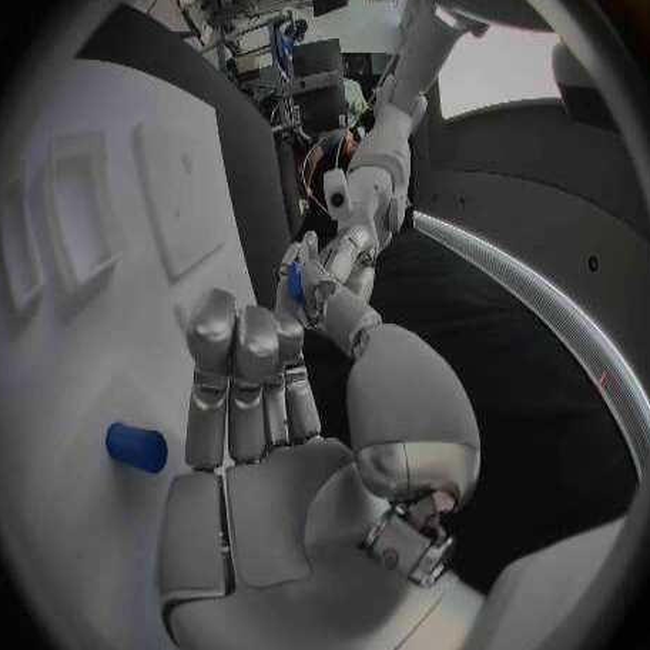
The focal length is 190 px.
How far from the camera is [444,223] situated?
2.15 metres

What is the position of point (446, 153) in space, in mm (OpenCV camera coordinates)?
(1441, -1638, 1662)

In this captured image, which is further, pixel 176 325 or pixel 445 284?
pixel 445 284

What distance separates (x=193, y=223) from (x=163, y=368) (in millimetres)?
118

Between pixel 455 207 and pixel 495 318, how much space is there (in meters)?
1.34

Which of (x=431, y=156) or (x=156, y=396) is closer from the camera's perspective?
(x=156, y=396)

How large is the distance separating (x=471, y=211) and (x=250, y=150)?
2.17 m

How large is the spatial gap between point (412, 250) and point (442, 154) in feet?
3.58

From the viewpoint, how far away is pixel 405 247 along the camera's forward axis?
2.37m

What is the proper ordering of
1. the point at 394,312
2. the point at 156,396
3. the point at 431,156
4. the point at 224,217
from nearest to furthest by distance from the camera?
the point at 156,396, the point at 224,217, the point at 394,312, the point at 431,156

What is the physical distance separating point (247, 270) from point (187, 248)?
15.1 cm

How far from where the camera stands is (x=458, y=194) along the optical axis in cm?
168.1

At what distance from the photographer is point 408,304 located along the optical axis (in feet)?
4.69

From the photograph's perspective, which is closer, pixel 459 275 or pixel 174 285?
pixel 174 285

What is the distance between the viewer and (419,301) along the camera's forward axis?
142.6 centimetres

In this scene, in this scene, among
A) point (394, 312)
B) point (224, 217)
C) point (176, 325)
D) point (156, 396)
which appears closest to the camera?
point (156, 396)

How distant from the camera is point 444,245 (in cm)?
225.9

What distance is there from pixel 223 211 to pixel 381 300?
1437mm

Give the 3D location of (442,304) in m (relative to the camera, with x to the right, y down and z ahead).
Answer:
(0.920, -0.133, 1.339)

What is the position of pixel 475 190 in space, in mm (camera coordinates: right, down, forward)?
(1487, -1077, 1381)

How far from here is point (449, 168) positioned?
1.71 metres

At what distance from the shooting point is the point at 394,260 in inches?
82.15

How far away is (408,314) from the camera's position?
1.34 metres
